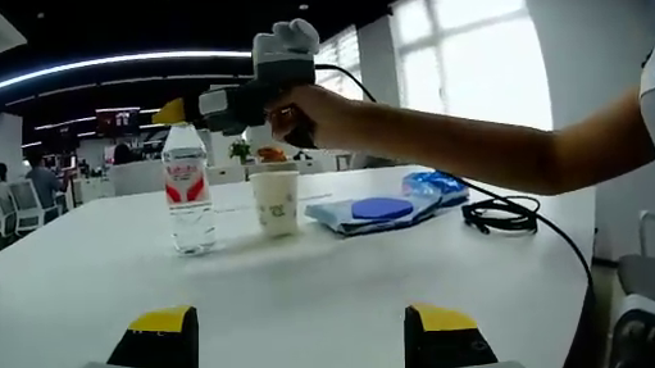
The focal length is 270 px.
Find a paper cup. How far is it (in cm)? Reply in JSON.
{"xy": [274, 189], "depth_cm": 36.4}
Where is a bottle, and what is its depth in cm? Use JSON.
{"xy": [191, 221], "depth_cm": 29.8}
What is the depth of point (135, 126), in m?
3.34
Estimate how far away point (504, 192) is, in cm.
53.3
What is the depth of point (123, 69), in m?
3.95
